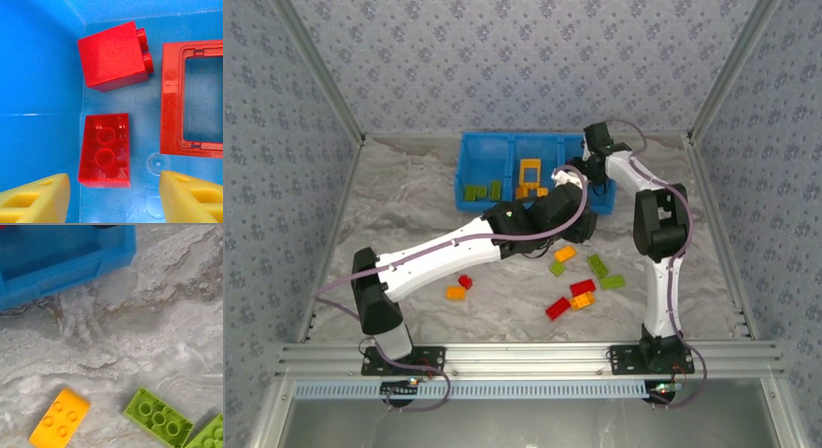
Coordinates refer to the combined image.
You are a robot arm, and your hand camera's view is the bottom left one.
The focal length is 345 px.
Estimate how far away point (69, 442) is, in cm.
33.2
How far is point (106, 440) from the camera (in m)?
0.337
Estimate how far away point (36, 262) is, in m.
0.401
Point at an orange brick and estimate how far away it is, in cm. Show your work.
Location: (60, 422)
Edges: (45, 413), (74, 433)
Span in pixels = sqrt((74 - 45)^2 + (433 - 413)^2) = 35 px
Physical span ≈ 3.3 cm
Distance from the camera = focal length * physical span / span in pixels = 345 * 3.3 / 35 = 32.5 cm
